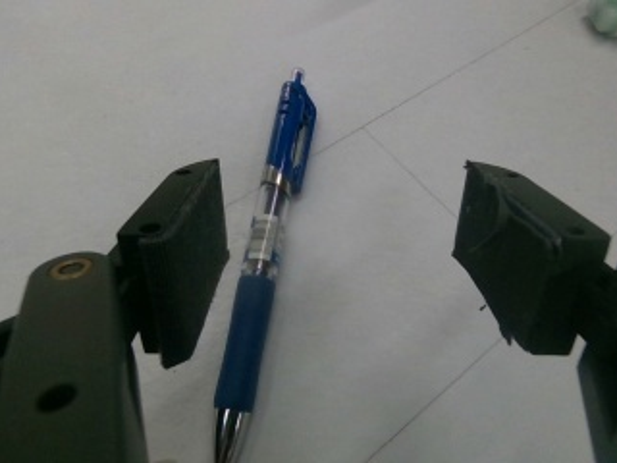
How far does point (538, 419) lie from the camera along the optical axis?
0.386 feet

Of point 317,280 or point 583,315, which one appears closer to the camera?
point 583,315

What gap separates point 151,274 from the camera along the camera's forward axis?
7.6 cm

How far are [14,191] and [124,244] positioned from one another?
111 mm

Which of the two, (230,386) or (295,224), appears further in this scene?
(295,224)

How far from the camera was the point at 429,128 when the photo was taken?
0.17 metres

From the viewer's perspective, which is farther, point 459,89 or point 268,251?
point 459,89

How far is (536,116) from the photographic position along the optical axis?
0.17m

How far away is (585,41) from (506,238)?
0.553ft

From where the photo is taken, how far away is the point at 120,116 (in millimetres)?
174

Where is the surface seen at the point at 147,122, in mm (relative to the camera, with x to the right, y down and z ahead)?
(-66, -45, 172)

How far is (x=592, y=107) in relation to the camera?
0.17 m

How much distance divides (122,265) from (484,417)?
0.345ft

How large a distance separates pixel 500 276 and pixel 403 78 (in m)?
0.12

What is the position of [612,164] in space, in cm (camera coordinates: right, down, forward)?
(11.9, -2.6, 16.0)

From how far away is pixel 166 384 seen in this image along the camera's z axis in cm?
12.3

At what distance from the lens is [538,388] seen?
0.12 m
